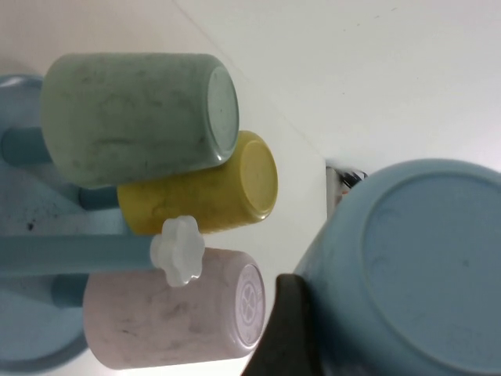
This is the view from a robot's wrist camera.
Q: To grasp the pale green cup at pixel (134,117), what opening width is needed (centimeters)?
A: Roughly 6.6 cm.
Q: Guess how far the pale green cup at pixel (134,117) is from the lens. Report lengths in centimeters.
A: Somewhere near 22.8 cm.
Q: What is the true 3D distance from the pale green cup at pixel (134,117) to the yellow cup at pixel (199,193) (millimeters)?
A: My estimate is 65 mm.
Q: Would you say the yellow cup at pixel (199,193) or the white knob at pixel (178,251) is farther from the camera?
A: The yellow cup lies farther out.
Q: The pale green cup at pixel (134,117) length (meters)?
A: Approximately 0.100 m.
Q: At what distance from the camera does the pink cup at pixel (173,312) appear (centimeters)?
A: About 25.3 cm from the camera.
